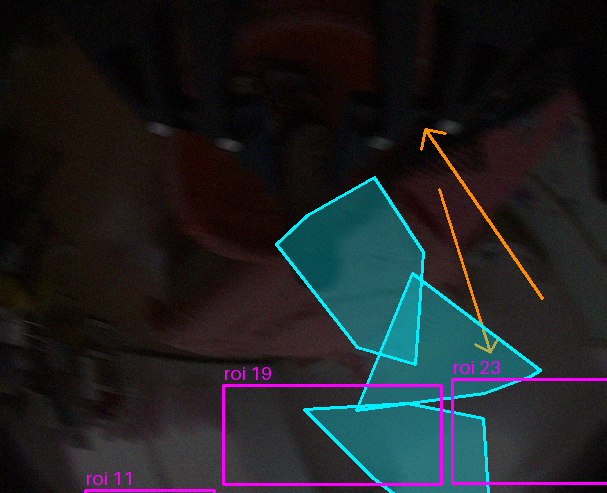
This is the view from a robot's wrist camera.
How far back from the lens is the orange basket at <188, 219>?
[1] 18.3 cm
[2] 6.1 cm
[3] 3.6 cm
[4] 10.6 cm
1
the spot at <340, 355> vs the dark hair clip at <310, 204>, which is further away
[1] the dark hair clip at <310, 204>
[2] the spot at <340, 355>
2
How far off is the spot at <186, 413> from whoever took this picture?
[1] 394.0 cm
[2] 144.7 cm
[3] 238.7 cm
2
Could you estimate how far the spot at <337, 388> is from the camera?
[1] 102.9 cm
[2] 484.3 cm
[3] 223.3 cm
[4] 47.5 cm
3
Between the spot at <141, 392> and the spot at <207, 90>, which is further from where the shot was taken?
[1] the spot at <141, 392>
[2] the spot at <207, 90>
1
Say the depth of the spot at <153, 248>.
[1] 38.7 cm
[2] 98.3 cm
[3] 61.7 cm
2
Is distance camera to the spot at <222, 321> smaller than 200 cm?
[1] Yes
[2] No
1
